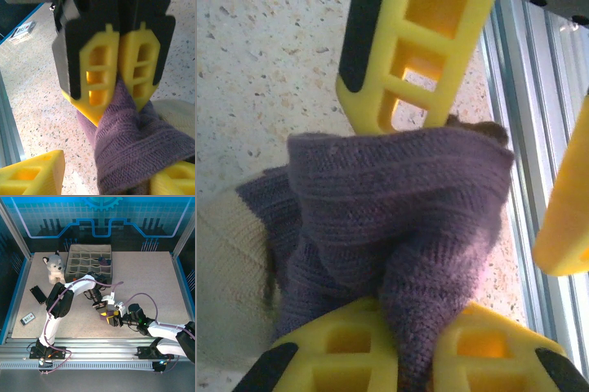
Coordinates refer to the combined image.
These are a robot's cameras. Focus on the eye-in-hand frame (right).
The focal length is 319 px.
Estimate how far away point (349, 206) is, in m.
0.071
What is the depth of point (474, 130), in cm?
8.0
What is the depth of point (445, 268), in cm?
6.7
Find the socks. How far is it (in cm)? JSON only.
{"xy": [395, 204], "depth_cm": 7.0}
